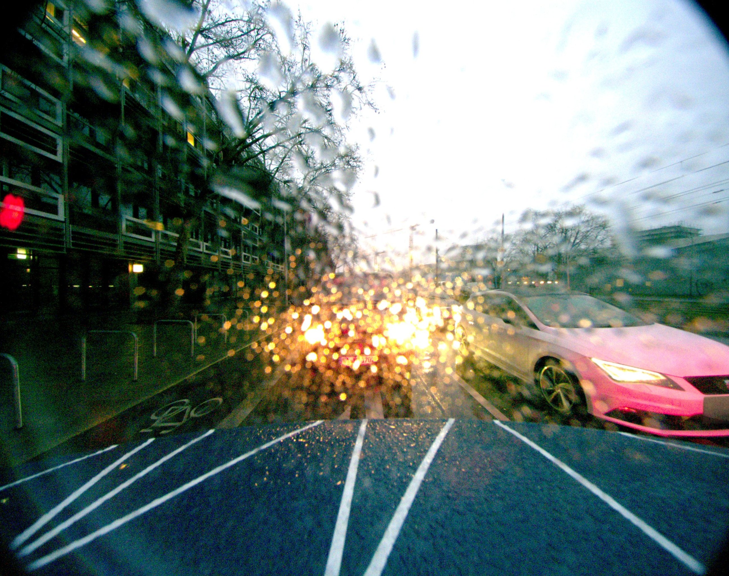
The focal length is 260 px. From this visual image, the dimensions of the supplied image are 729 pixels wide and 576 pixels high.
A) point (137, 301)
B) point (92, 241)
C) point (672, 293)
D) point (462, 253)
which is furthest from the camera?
point (462, 253)

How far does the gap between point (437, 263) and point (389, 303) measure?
2954 cm

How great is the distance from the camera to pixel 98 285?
19.5m

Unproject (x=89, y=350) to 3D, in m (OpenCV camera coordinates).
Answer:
(-7.44, 1.61, 6.88)

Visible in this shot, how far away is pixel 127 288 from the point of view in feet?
51.7

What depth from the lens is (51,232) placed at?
1101cm

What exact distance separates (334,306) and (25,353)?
26.8 ft

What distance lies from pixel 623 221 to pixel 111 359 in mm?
79484

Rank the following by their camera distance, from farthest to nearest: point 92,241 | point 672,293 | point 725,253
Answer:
1. point 672,293
2. point 725,253
3. point 92,241

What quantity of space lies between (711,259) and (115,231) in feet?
187

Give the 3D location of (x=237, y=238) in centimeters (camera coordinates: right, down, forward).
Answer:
(-1482, -606, 2955)

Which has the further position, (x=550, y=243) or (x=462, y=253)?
(x=462, y=253)

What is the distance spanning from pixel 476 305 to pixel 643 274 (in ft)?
167

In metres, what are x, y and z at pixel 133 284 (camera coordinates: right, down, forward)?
(-14.63, -0.42, 16.14)

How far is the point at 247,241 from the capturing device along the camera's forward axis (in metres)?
29.8

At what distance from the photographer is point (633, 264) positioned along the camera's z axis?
1547 inches

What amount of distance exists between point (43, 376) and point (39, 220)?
1086cm

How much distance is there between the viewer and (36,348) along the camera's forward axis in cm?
699

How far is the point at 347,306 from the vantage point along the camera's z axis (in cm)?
553

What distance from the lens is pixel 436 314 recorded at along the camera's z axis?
9.79 meters

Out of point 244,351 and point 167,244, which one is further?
point 167,244

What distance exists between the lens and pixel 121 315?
1470 cm

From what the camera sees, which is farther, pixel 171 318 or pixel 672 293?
pixel 672 293
